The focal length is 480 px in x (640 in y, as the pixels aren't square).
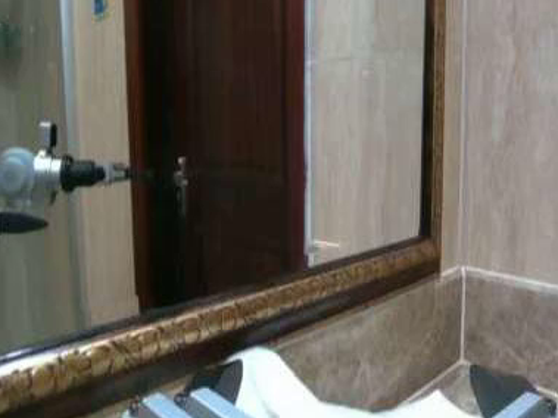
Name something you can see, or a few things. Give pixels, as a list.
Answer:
- towel (299, 398)

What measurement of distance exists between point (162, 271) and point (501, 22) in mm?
1000

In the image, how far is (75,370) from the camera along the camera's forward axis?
0.346 metres

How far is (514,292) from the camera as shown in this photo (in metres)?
0.708

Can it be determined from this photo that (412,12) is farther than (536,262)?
Yes

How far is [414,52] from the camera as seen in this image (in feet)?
2.720

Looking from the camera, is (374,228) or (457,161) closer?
(457,161)

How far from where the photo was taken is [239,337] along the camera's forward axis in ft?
1.461

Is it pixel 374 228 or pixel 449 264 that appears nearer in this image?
pixel 449 264

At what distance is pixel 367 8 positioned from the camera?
2.902 feet

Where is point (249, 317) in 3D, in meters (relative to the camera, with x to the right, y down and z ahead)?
(-0.027, 0.076, 0.455)

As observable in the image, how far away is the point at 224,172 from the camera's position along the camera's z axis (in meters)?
1.207

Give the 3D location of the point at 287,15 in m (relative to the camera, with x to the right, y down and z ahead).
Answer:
(0.021, -0.312, 1.034)

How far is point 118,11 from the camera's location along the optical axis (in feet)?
5.324

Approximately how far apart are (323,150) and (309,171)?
0.055 meters

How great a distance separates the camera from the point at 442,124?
2.325 feet

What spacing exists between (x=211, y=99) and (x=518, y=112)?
30.77 inches

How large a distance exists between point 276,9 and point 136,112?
67.8 centimetres
